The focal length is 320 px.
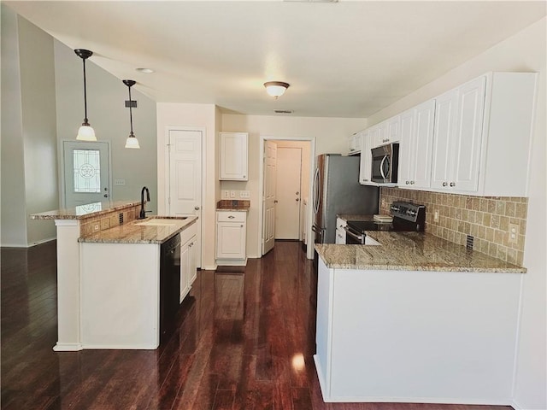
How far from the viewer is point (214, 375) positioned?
7.53 ft

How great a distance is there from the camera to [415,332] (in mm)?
2033

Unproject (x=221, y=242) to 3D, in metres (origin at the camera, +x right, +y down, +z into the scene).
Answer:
(-0.80, 0.58, 4.97)

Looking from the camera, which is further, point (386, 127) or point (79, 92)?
point (79, 92)

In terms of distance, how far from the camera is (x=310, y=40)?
2.26 m

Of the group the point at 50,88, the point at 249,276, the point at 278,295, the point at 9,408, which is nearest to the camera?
the point at 9,408

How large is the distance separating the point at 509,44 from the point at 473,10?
0.56 meters

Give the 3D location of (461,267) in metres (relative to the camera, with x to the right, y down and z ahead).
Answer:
(1.16, 0.39, 1.98)

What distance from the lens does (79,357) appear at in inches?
97.6

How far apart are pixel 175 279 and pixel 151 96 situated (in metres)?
2.57

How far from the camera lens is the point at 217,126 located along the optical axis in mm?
4859

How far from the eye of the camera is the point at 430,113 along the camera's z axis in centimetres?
258

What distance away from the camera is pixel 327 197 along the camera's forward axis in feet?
15.1

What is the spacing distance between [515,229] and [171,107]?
4.26 meters

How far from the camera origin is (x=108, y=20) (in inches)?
81.4

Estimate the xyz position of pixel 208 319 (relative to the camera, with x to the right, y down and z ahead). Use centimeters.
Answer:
(-65, 113, 318)

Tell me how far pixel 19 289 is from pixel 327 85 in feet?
14.0

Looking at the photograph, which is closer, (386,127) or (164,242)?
(164,242)

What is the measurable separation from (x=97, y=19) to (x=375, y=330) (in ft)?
8.73

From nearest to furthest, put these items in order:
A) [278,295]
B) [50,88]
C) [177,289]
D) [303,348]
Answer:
1. [303,348]
2. [177,289]
3. [278,295]
4. [50,88]

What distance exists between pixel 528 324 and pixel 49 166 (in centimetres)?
782

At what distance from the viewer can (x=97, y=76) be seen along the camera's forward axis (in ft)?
22.2

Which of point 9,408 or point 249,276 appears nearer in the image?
point 9,408
